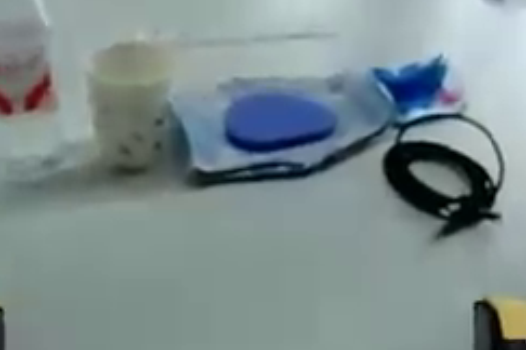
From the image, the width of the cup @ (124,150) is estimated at 5.5 cm.
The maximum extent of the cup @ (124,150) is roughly 10.1 cm.
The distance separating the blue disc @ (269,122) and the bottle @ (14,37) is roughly 23.2 cm.
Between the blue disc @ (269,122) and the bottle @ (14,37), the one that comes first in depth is the bottle.
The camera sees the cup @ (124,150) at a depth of 34.2 cm.
